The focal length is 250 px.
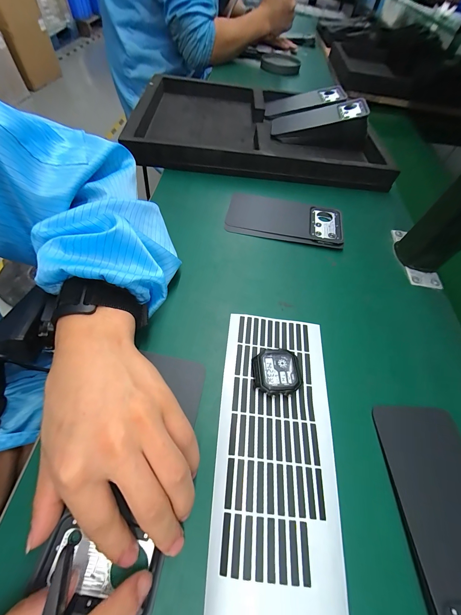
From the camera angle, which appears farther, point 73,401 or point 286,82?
point 286,82

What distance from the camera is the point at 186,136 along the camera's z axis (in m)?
0.466

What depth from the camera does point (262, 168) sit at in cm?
38.9

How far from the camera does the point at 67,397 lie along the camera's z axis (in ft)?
0.486

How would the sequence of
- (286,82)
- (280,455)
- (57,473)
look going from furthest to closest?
(286,82) > (280,455) > (57,473)

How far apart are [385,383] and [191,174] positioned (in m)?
0.389

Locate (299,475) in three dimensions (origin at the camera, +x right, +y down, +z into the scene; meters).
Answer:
(0.051, 0.125, 0.183)

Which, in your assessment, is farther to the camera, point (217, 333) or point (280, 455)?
point (217, 333)

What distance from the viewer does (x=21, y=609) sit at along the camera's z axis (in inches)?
4.94

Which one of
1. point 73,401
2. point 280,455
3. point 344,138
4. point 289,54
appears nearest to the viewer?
point 73,401

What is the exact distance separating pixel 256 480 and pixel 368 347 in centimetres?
17.5

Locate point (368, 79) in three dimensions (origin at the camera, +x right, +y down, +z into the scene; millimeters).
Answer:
(299, -493, 532)

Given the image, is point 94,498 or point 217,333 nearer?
point 94,498

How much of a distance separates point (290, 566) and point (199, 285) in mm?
234

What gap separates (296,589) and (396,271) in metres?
0.321

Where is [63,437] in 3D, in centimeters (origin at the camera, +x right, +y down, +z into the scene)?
(-9.2, 7.2, 13.6)

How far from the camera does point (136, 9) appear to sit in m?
0.629

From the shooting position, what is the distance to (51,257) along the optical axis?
19.1cm

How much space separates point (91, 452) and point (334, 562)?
166 millimetres

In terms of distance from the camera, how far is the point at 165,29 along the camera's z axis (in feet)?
2.124

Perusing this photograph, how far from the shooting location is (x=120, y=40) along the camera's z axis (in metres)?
0.674

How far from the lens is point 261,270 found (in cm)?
29.7

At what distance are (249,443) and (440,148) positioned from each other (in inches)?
33.88
